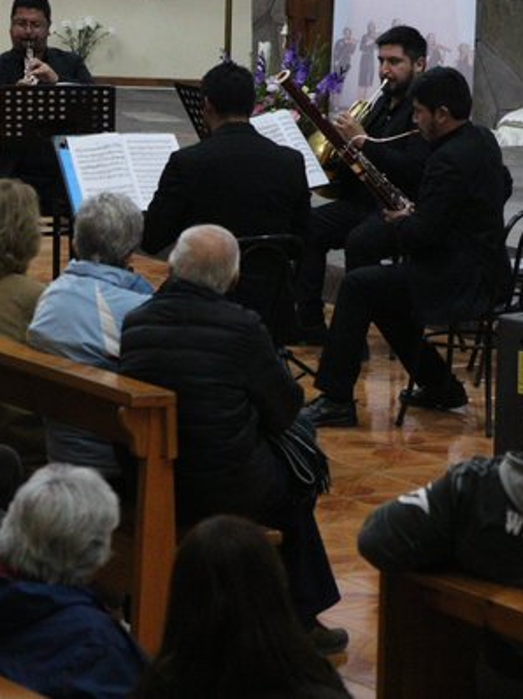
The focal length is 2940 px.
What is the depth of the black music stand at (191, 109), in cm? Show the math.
Edges: (177, 80), (204, 138)
Real size ≈ 22.7 cm
Apparent size = sqrt((204 - 177)^2 + (138 - 80)^2) = 64 px
Depth = focal length * real size / apparent size = 2940 * 22.7 / 64 = 1042.8 cm
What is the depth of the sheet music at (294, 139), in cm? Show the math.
Edges: (262, 113), (327, 184)
Real size ≈ 32.3 cm
Apparent size = sqrt((327 - 262)^2 + (184 - 113)^2) = 96 px
Depth = focal length * real size / apparent size = 2940 * 32.3 / 96 = 989.2 cm
